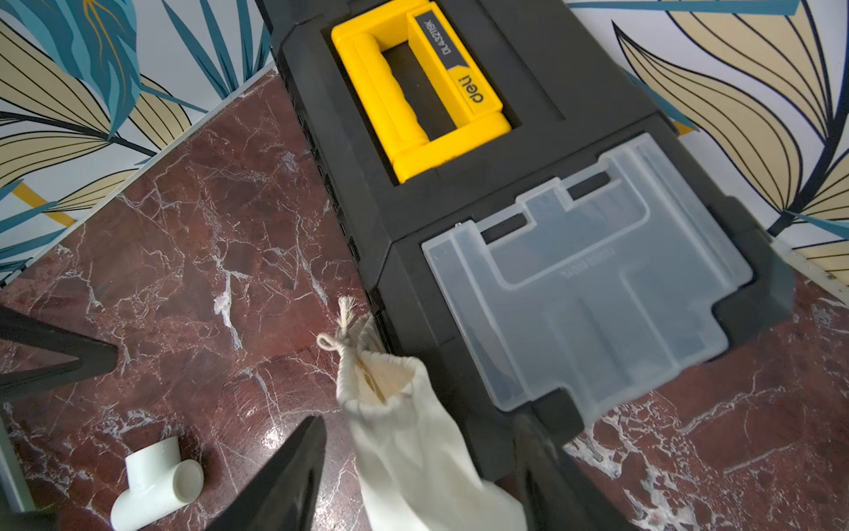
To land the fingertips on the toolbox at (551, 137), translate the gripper seventy millimetres to the right, seventy-two millimetres up and one hundred eight millimetres forward.
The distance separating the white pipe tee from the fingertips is three hundred twenty millimetres.
